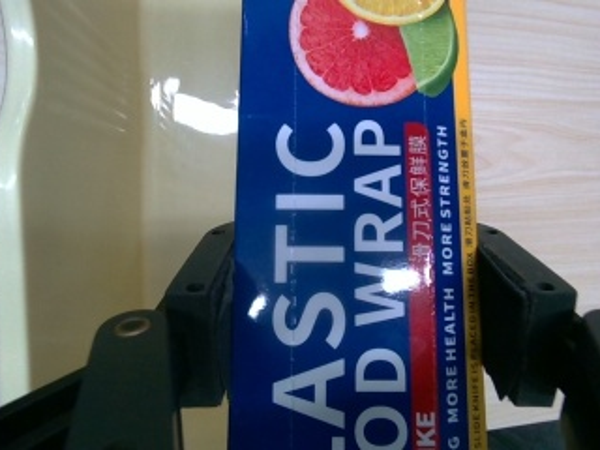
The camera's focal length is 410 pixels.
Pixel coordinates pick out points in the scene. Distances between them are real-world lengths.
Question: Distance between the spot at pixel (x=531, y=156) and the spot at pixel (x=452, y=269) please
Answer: 31.0 cm

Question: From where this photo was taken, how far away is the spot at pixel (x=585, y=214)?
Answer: 35.5 cm

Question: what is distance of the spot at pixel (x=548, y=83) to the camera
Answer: 33.4 cm

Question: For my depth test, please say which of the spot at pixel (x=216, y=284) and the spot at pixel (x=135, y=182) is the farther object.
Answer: the spot at pixel (x=135, y=182)

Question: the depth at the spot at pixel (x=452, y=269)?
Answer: 8.5 cm

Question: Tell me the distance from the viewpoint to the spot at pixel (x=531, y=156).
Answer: 33.9 cm

